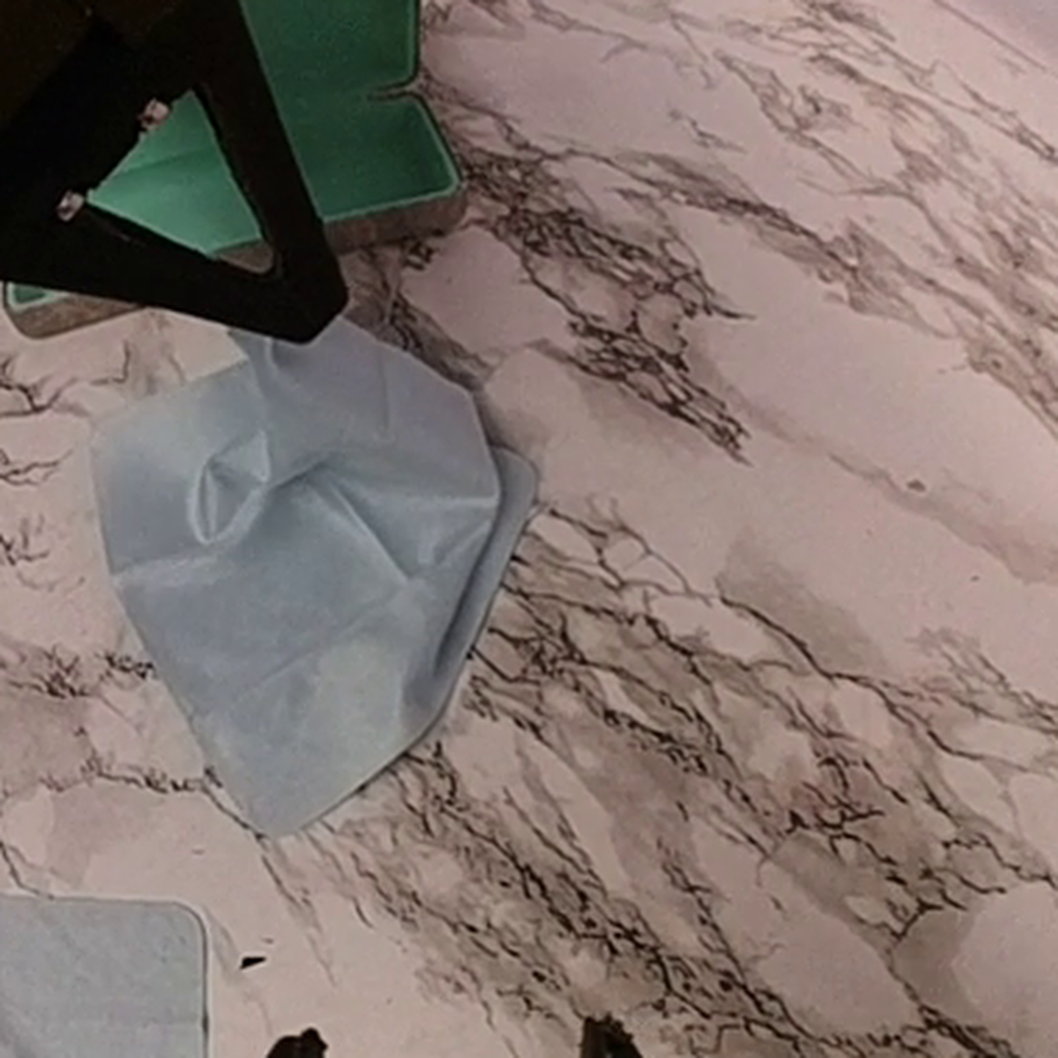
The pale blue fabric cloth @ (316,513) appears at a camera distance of 26.7 cm.
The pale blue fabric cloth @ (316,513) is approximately 10.8 cm in width.
